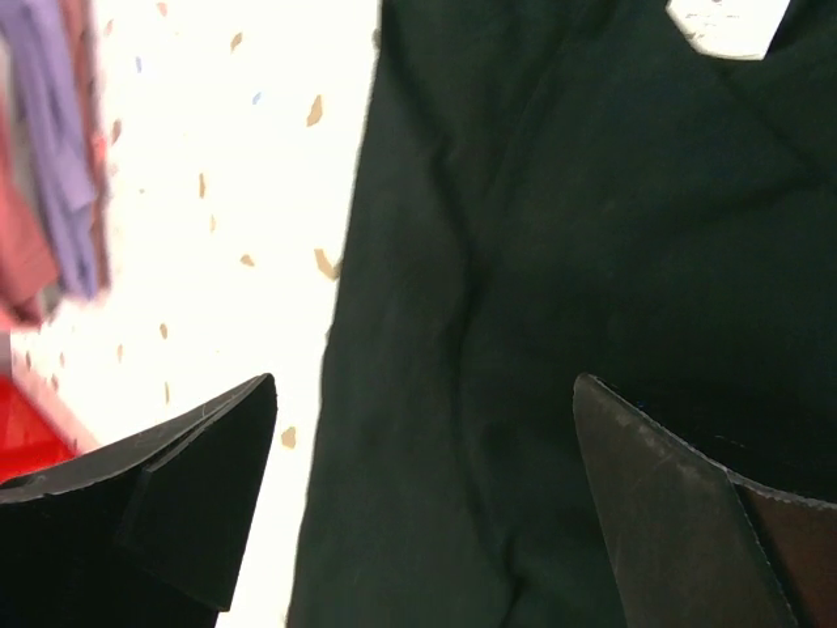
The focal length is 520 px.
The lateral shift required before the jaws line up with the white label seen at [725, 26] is 8.2 cm right.
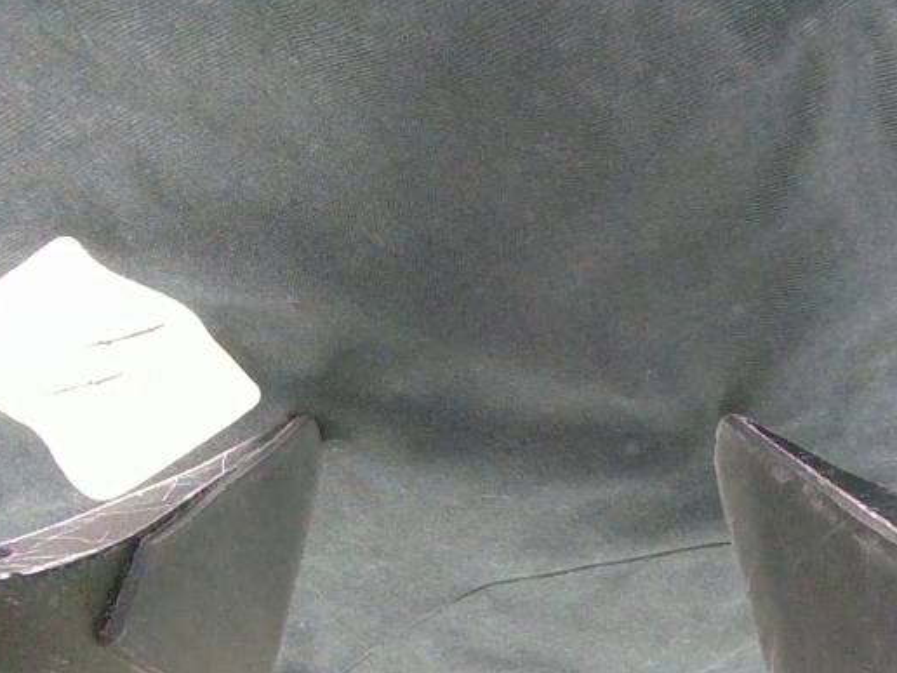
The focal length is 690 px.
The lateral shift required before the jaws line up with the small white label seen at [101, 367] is 8.6 cm left.
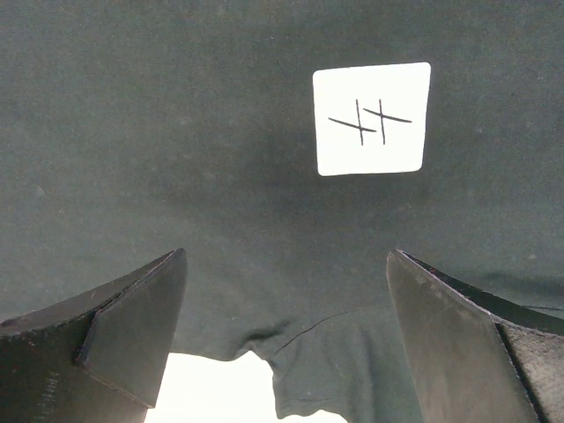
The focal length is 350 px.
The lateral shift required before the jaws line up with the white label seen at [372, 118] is 4.0 cm right.
